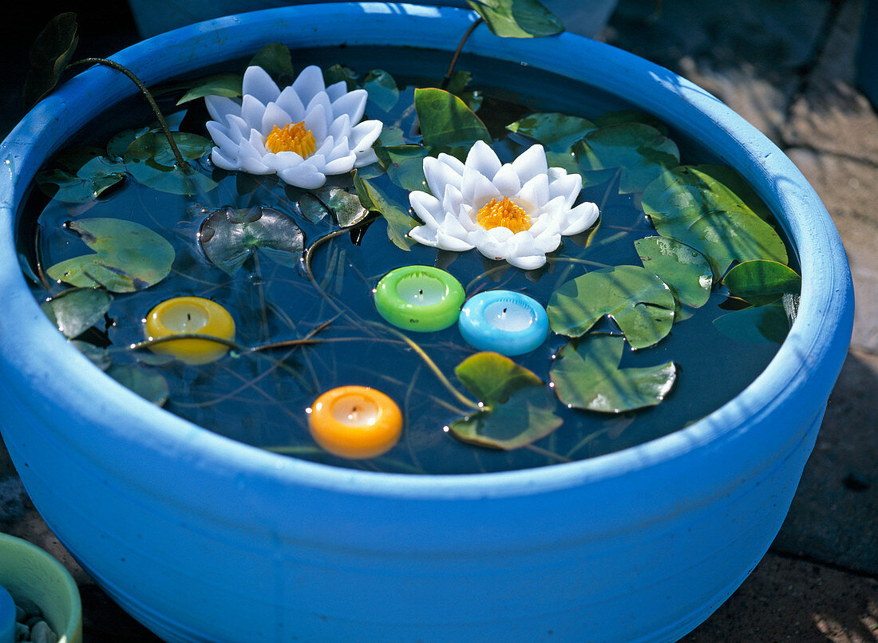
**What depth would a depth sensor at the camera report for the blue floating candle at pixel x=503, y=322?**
25.4 in

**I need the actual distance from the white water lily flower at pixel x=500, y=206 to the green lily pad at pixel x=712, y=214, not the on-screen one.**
5.0 in

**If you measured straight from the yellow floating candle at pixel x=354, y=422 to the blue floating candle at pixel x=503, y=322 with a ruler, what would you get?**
4.1 in

